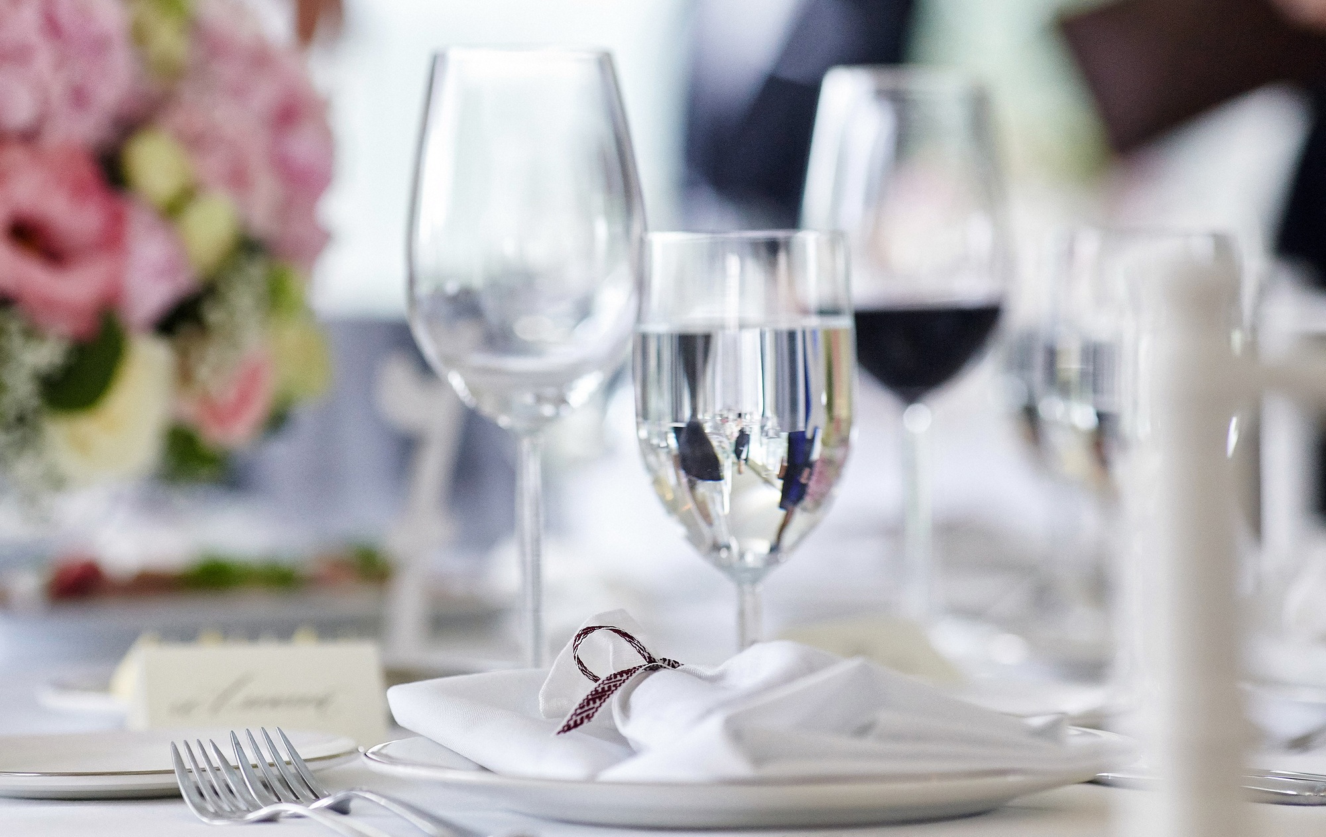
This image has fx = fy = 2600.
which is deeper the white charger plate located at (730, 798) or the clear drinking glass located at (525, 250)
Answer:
the clear drinking glass
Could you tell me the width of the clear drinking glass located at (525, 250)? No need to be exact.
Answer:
10 cm
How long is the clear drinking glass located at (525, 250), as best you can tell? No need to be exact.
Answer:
25 cm
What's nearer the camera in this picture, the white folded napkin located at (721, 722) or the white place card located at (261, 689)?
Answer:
the white folded napkin
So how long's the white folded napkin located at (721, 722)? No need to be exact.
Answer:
22 cm
